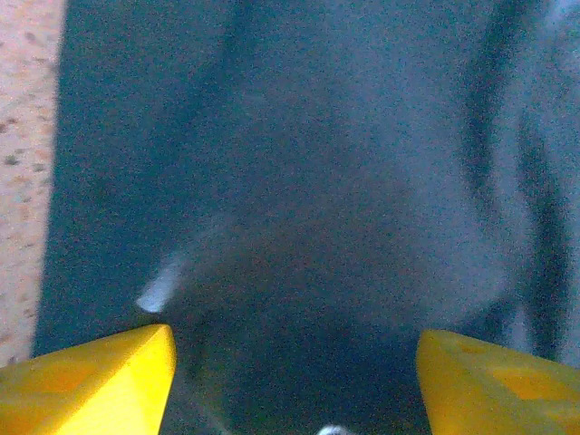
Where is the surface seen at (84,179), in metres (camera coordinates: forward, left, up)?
(0.092, 0.054, 0.010)

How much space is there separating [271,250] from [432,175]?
0.182ft

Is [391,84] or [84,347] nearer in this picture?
[84,347]

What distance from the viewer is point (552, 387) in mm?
65

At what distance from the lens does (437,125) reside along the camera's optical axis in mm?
111

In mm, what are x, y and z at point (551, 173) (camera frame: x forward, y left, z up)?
(117, -87, 15)

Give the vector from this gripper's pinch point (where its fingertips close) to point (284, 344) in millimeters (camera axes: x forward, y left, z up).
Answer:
(13, 3, -4)

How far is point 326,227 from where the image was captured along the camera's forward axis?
0.10 m

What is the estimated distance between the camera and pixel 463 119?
113 millimetres

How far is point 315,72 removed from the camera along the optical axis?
99 millimetres

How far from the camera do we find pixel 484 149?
11.3 centimetres

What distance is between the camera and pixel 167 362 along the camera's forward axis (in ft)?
0.29

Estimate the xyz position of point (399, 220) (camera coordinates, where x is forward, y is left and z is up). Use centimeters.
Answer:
(10.8, -3.3, -0.1)

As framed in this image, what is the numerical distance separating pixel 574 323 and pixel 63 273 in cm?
16.5

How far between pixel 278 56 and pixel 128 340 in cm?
8.2

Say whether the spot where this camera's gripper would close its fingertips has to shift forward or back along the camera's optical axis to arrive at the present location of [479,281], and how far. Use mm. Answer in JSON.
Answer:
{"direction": "forward", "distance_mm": 25}

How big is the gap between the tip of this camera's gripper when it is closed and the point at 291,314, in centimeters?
1.3

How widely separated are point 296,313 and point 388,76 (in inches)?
2.98

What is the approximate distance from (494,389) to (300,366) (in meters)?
0.06

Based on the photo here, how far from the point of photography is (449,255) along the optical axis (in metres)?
0.11

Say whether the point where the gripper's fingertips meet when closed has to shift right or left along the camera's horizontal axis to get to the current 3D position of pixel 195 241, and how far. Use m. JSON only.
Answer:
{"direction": "left", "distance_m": 0.027}

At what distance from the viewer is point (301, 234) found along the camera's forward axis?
0.10 metres
